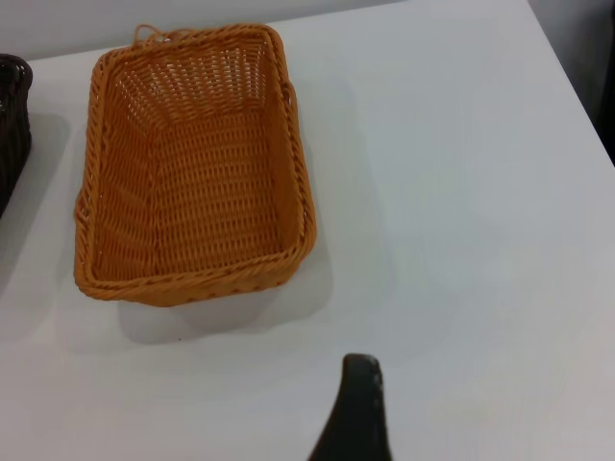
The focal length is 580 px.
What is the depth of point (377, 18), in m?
0.708
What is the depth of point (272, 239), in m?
0.556
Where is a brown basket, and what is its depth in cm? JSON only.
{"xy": [191, 183], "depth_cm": 60.0}
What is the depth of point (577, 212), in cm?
54.2
